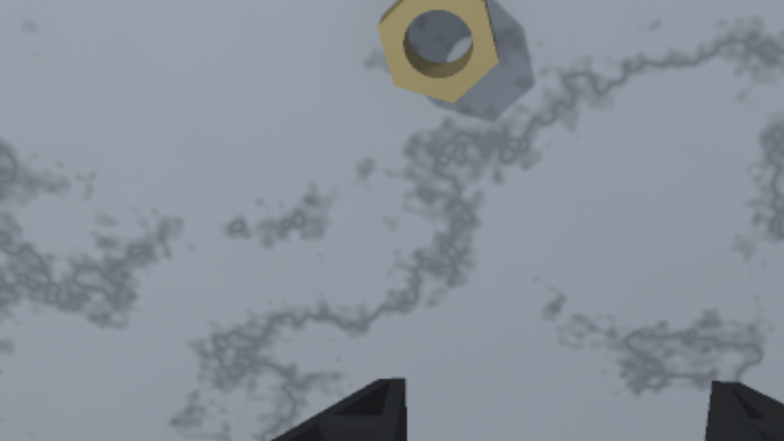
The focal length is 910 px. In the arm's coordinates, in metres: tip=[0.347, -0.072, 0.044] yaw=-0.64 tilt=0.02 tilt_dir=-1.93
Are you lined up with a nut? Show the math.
Nut: at (428, 71)
Going straight down, the gripper lands at: (517, 107)
Offset right in the image ≈ -0.023 m
Offset up in the image ≈ 0.012 m
Image right, in the arm's axes = (cos(yaw), sin(yaw)) = (cos(-0.64), sin(-0.64)) = (0.802, -0.597)
Image up, in the arm's axes = (-sin(yaw), cos(yaw)) = (0.597, 0.802)
Move = offset right · image right + offset up · image up = -0.023 · (0.802, -0.597) + 0.012 · (0.597, 0.802) = (-0.011, 0.023) m
New position = tip + move = (0.347, -0.072) + (-0.011, 0.023) = (0.336, -0.049) m
Length of the move = √((-0.011)² + 0.023²) = 0.025 m
Lined up (within 0.02 m)? 0.025 ≥ 0.02, so no
